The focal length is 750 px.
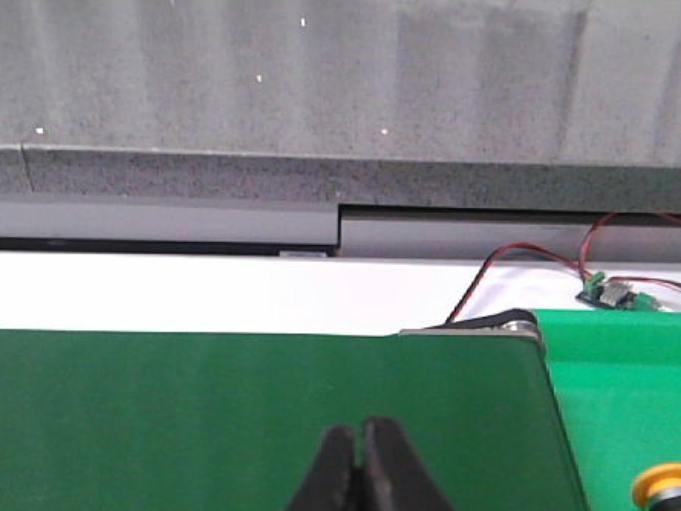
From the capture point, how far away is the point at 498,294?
0.553 metres

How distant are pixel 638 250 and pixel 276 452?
1.218ft

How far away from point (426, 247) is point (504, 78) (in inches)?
7.76

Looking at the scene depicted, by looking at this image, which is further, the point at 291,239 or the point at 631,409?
the point at 291,239

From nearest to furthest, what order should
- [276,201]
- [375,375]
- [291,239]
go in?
[375,375] < [276,201] < [291,239]

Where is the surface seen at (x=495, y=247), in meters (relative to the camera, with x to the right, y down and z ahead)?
(0.121, -0.007, 0.589)

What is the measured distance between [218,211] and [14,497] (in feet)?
0.970

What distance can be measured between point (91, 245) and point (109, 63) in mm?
197

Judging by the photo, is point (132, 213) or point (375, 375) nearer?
point (375, 375)

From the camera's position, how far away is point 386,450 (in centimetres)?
10.0

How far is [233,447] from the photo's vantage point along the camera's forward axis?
0.343 meters

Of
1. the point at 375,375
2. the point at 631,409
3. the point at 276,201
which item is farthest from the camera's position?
the point at 276,201

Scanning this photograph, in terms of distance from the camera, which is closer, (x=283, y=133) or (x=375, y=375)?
(x=375, y=375)

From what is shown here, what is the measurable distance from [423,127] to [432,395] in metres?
0.274

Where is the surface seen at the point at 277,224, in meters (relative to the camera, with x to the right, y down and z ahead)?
(-0.049, -0.024, 0.585)

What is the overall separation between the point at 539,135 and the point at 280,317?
0.791 ft

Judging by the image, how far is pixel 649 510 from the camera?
1.213 feet

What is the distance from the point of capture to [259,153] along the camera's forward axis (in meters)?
0.541

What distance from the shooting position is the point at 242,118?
0.595 m

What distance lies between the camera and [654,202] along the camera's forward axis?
547 millimetres

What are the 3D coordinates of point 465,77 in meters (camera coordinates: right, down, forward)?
(0.114, -0.162, 0.688)

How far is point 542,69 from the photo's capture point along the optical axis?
2.323 feet

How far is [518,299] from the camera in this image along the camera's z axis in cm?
54.7
